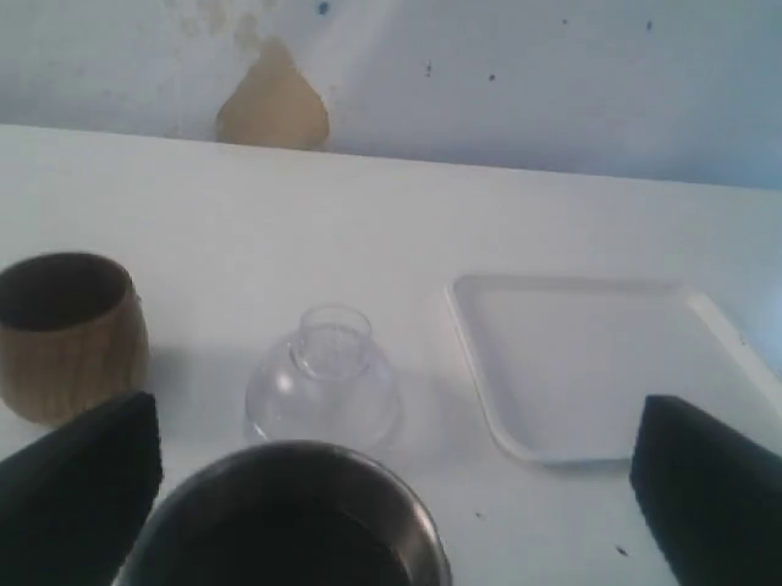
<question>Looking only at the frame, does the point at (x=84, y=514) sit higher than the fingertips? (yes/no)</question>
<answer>No.</answer>
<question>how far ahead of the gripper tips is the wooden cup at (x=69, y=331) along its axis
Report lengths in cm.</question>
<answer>Ignoring sideways offset, the wooden cup at (x=69, y=331) is ahead of the fingertips along the gripper's pointing direction by 15.9 cm.</answer>
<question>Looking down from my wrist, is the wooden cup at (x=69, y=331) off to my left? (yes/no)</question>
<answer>yes</answer>
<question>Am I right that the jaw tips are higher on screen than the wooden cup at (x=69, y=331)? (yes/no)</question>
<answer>No.</answer>
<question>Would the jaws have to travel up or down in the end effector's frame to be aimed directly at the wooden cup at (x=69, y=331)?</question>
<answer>For pointing at the wooden cup at (x=69, y=331), the required vertical shift in the gripper's own frame is down.</answer>
